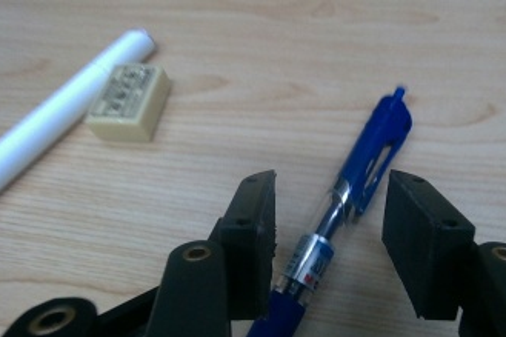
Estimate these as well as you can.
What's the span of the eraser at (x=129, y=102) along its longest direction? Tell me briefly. around 35 mm
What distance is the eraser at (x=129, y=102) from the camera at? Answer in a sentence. It's roughly 131 mm from the lens.
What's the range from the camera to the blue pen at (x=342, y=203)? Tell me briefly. 113 mm from the camera.
